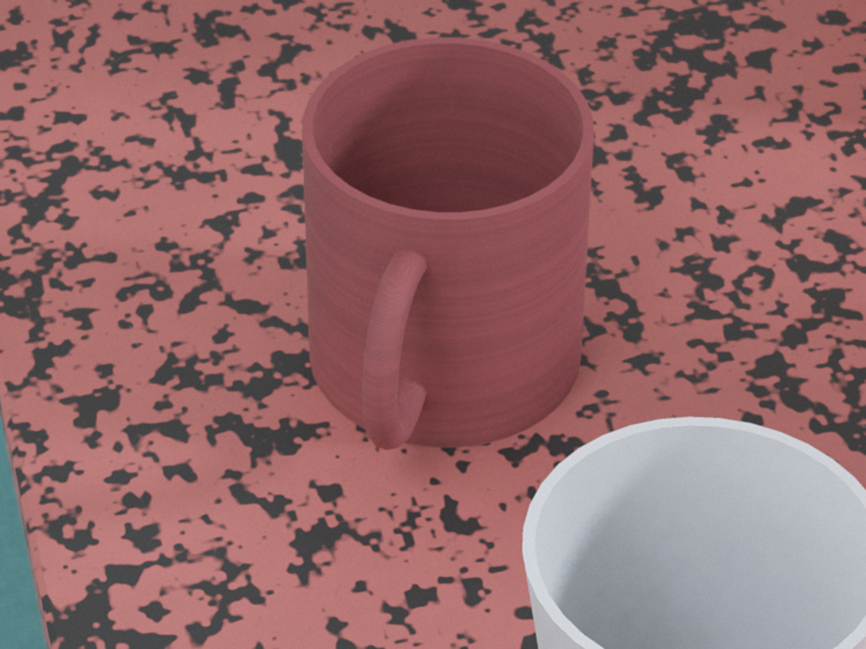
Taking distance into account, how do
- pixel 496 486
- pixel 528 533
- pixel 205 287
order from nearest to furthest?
1. pixel 528 533
2. pixel 496 486
3. pixel 205 287

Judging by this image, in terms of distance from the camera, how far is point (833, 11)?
988mm

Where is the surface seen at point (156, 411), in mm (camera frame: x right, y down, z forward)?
(-83, 26, 836)

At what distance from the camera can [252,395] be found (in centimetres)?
84.1

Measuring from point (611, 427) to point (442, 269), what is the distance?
0.088 meters

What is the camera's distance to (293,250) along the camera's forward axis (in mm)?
891

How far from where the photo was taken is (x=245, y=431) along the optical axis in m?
0.830

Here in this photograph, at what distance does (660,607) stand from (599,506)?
44 mm

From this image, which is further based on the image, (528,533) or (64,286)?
(64,286)

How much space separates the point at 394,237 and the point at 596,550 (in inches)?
4.62

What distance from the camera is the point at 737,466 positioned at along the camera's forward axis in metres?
0.701

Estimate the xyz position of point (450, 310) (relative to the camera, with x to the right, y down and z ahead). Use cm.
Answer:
(0.5, -0.4, 78.8)

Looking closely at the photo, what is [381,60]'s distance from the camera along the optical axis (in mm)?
822

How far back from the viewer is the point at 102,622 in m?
0.774

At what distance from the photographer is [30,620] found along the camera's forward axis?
1.752 meters

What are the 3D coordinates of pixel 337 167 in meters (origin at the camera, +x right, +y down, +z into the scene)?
(-0.029, -0.047, 0.833)

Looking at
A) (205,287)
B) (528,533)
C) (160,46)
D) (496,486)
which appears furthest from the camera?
(160,46)

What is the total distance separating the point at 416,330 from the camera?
0.794 m

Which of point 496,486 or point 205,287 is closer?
point 496,486

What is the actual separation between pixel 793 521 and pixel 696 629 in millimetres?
49

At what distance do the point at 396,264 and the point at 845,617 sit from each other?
6.43 inches

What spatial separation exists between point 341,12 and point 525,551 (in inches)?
14.40

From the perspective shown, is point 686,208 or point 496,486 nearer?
point 496,486
